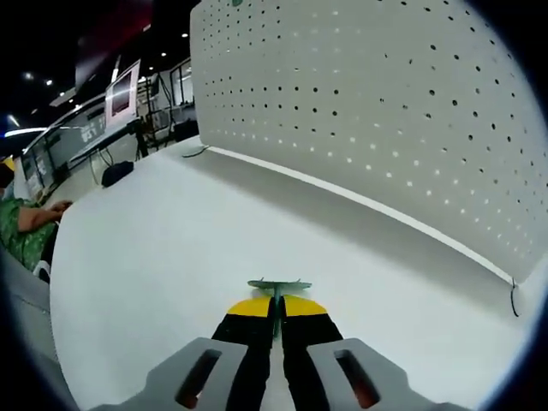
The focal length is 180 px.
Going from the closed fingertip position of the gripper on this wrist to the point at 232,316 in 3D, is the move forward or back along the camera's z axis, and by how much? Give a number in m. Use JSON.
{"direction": "back", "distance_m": 0.053}

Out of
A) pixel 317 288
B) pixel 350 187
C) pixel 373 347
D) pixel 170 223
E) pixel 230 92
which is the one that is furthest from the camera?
pixel 230 92

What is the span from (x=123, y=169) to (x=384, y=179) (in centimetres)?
50.9

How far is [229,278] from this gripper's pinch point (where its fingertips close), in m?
0.05

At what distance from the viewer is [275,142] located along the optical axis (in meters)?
0.25

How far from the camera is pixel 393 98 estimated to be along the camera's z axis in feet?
0.40

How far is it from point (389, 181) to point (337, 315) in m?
0.15

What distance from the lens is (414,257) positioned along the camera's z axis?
14.0 centimetres

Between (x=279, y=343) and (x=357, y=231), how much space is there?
13.0cm

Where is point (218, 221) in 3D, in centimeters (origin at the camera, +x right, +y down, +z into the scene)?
(-6.3, 1.0, 19.0)

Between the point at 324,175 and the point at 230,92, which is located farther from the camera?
the point at 230,92

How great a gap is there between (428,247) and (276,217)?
0.18 metres

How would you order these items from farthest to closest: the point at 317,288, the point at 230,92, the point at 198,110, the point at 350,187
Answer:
1. the point at 198,110
2. the point at 230,92
3. the point at 350,187
4. the point at 317,288

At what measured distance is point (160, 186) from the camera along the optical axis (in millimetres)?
259

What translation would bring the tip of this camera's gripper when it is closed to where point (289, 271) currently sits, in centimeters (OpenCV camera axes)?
(-0.1, -0.7, 1.4)

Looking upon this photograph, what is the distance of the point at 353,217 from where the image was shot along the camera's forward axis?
19.1 centimetres

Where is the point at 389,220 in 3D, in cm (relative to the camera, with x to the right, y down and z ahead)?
(13.2, 1.0, 18.4)

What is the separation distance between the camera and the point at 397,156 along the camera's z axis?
15.3cm

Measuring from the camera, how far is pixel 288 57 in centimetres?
16.1

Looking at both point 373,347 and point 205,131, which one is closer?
point 373,347

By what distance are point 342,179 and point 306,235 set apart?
93 millimetres

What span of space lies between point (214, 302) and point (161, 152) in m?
0.47

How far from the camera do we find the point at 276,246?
6.38 inches

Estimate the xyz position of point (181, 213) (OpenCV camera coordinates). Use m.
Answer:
(-0.117, 0.002, 0.201)

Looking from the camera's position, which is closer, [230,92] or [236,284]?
[236,284]

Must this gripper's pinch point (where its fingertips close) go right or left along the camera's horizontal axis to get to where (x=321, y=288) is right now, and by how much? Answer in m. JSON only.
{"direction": "right", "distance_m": 0.023}

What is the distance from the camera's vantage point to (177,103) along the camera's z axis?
4.54 m
